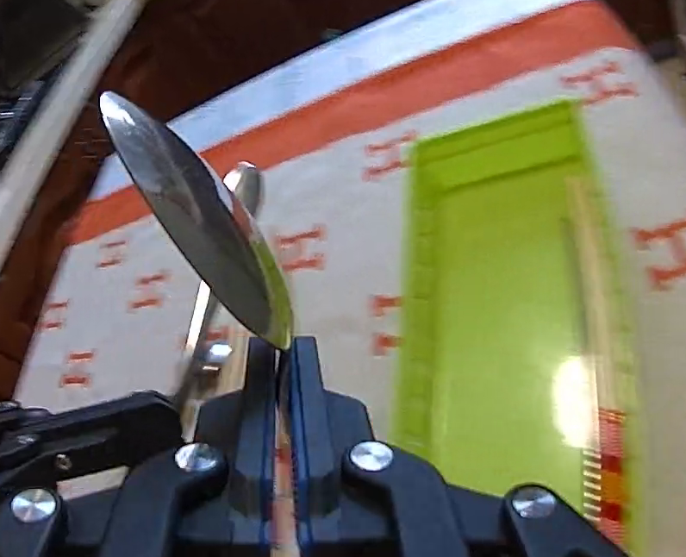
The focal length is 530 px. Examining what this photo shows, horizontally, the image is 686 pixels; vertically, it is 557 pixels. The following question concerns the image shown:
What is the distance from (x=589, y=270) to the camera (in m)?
0.276

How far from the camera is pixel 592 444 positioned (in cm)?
23.3

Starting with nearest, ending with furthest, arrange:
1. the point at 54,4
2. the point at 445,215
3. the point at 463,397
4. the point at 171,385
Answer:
1. the point at 463,397
2. the point at 445,215
3. the point at 171,385
4. the point at 54,4

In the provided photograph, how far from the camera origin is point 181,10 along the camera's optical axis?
3.304ft

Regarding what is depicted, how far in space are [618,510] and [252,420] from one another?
8.07 inches

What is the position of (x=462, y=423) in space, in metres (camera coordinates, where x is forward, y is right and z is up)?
(0.276, 0.066, -0.080)

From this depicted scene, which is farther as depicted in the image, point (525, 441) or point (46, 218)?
point (46, 218)

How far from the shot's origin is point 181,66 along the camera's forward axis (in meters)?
1.078

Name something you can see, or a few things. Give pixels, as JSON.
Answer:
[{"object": "large steel spoon", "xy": [204, 236]}]

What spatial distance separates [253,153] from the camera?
1.711 feet

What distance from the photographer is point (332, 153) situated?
1.491 ft

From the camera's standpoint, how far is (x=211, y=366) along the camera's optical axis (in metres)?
0.390

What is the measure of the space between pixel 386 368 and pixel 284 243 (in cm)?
15.4

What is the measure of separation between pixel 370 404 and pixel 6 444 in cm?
22.1

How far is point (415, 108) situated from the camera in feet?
1.411

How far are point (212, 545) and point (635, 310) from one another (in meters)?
0.258

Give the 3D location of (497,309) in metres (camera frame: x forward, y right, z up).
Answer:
(0.301, 0.091, -0.019)

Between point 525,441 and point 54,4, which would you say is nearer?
point 525,441
